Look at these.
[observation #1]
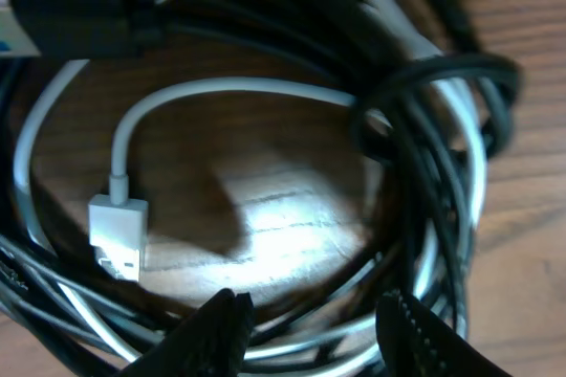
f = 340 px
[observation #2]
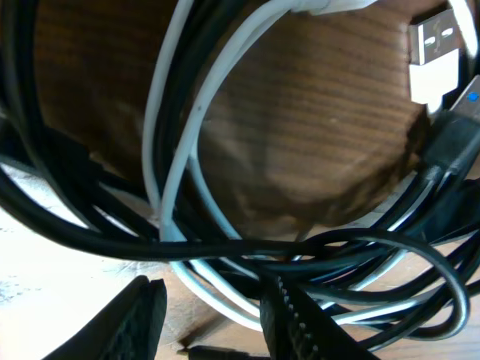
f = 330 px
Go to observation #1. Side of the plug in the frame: left.
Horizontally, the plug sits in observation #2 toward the right.
